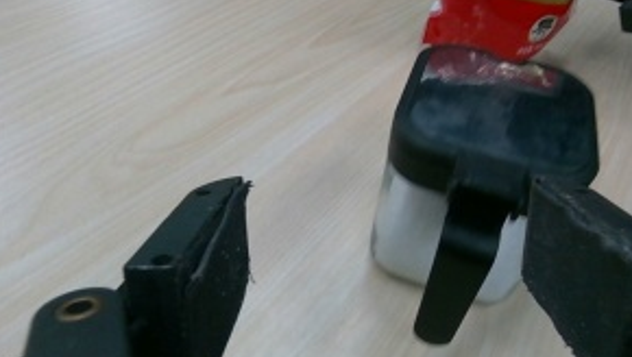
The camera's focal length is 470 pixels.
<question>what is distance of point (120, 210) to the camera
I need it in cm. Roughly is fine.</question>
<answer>25 cm</answer>
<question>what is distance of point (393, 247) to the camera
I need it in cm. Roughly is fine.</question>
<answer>21 cm</answer>
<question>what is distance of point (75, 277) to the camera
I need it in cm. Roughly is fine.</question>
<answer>22 cm</answer>
